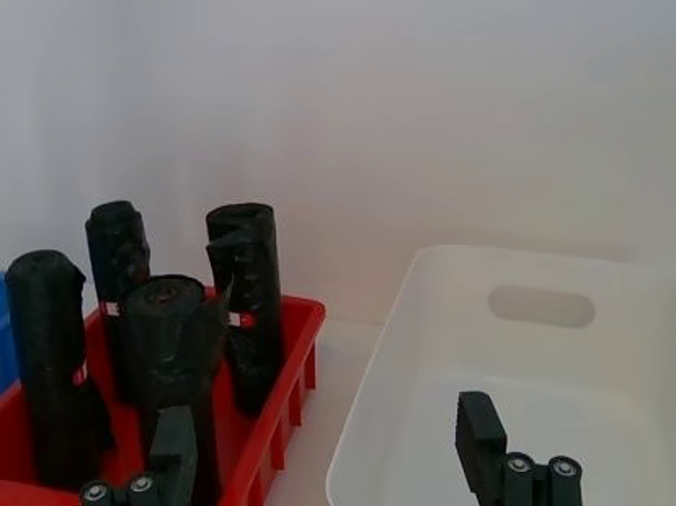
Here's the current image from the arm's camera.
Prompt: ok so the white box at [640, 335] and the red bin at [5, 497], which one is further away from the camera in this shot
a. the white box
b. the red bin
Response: a

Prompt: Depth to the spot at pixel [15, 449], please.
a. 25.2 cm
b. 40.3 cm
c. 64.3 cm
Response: b

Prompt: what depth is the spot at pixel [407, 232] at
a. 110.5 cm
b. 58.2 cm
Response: b

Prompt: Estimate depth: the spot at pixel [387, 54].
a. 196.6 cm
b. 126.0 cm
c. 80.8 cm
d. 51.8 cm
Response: d

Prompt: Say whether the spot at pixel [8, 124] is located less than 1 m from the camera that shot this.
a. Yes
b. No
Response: a

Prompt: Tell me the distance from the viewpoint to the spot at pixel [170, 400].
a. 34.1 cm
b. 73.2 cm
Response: a

